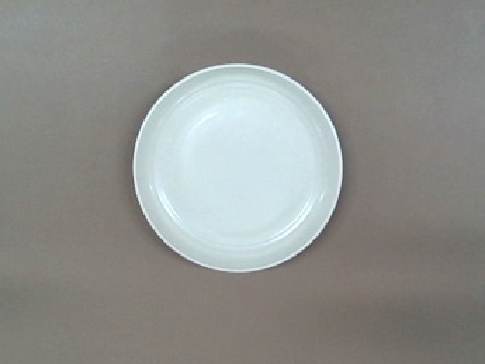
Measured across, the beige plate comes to 20.0 centimetres.
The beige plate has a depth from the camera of 53.4 centimetres.
